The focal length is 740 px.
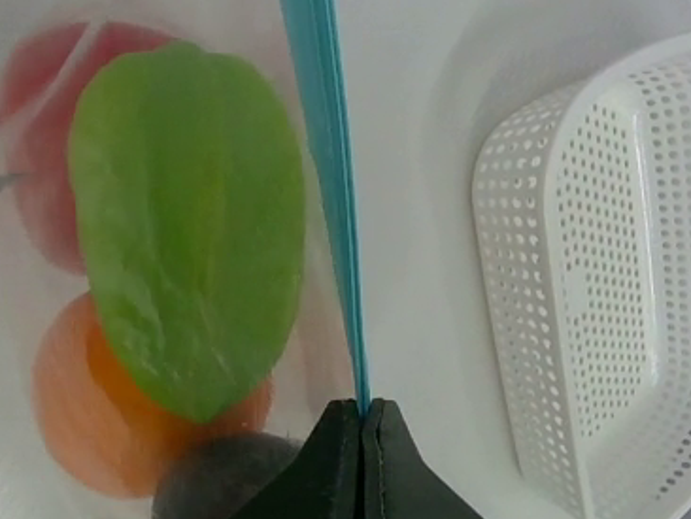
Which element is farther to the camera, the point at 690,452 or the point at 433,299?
the point at 690,452

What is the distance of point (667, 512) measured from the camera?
0.56 metres

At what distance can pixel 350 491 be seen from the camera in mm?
96

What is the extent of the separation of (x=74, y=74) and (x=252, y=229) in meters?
0.19

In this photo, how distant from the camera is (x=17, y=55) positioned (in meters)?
0.32

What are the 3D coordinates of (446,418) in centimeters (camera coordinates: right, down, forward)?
(7.1, 11.1, 50.9)

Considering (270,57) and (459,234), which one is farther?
(459,234)

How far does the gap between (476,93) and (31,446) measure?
0.34 metres

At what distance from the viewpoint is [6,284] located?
1.084 feet

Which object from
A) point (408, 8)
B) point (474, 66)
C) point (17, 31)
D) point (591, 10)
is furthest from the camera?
point (591, 10)

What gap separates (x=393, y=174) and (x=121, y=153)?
27.0 cm

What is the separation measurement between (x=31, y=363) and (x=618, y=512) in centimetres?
44.6

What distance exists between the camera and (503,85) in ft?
1.65

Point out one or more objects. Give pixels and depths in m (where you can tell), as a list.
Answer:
- orange ball (80,418)
- red ball (36,89): 0.330 m

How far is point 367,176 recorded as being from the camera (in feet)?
1.45

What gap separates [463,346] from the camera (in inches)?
20.06

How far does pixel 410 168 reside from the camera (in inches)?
18.22

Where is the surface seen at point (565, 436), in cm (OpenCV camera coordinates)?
(14.5, 11.7, 47.5)
